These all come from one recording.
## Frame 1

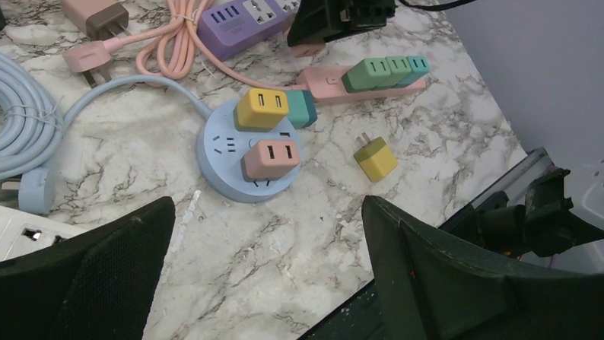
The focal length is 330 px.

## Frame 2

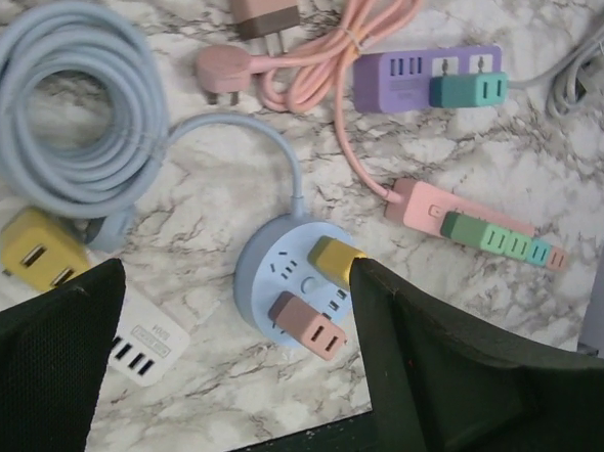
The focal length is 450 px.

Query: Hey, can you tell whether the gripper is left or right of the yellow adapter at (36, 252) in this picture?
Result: Right.
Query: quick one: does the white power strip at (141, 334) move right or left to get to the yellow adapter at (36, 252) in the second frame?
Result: Left.
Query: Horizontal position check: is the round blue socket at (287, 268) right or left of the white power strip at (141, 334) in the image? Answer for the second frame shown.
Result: Right.
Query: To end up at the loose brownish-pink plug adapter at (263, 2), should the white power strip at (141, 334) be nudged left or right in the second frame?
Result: Right.
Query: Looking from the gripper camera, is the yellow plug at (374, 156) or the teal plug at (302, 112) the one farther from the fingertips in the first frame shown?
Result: The yellow plug.
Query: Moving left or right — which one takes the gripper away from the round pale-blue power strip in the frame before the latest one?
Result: Right.
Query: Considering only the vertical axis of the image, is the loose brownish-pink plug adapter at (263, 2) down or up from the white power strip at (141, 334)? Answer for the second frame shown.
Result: Up.
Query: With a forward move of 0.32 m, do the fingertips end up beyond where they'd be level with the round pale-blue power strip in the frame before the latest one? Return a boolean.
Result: True
